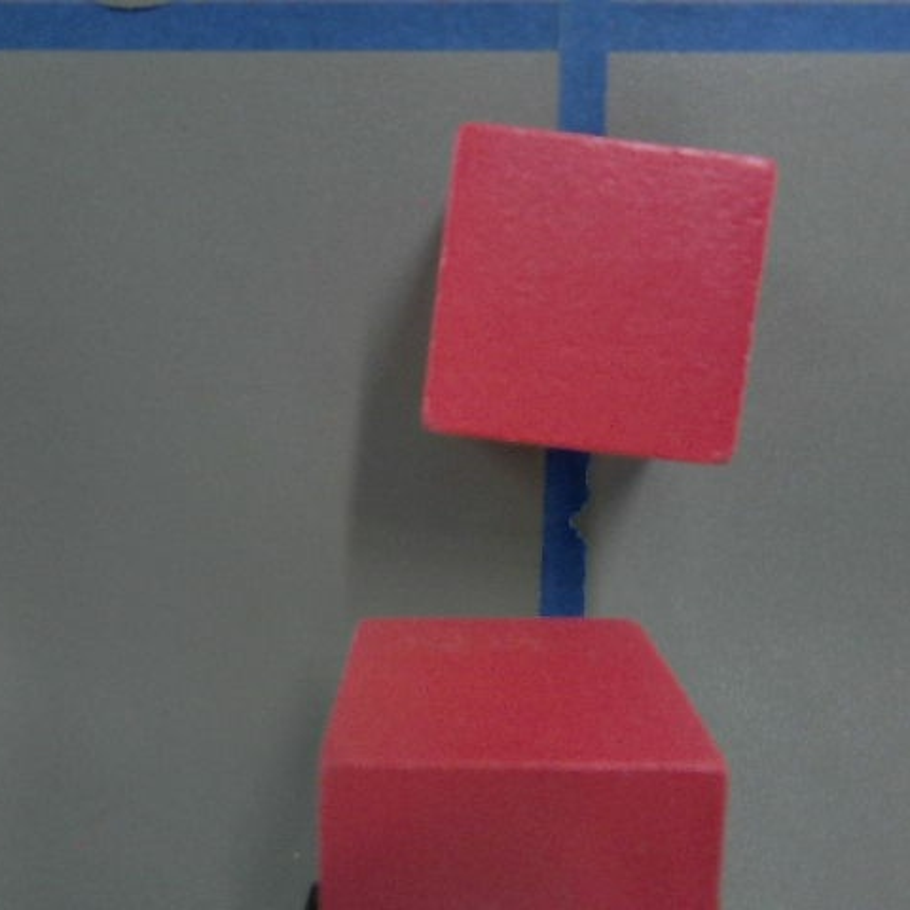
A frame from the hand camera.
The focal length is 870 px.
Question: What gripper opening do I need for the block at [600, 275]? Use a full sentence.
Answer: The block at [600, 275] is approximately 5.1 cm in width.

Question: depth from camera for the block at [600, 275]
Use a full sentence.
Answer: The block at [600, 275] is at a depth of 14.0 cm.

